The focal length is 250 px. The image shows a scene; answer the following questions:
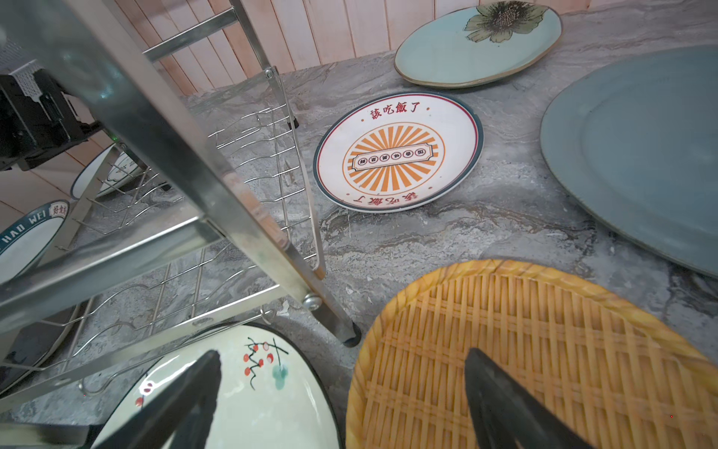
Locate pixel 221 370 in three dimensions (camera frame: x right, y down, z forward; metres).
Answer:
(-0.039, 0.046, 0.081)

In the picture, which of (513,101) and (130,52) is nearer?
(130,52)

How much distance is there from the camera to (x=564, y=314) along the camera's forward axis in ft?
0.480

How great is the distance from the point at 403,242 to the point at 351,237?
0.164 feet

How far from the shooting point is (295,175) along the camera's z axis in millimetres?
326

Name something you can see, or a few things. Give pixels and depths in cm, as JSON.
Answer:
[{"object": "yellow woven plate", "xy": [524, 341], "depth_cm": 14.8}, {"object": "cream floral plate", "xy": [240, 400], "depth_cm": 18.8}]

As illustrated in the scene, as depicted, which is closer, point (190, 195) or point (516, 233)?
point (190, 195)

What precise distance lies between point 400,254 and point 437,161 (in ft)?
0.348

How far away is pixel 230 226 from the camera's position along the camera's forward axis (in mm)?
84

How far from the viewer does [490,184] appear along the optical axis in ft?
0.757

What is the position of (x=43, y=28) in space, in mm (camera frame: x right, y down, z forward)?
(-55, -34, 47)

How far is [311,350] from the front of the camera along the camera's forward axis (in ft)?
0.648

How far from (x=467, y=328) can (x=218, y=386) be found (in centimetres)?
14.4

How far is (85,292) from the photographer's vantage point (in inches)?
3.60

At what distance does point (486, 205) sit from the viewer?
219mm

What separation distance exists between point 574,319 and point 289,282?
163 mm

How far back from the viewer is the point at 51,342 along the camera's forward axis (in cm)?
27.3

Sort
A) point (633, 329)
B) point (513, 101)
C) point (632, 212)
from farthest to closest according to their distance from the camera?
point (513, 101), point (632, 212), point (633, 329)
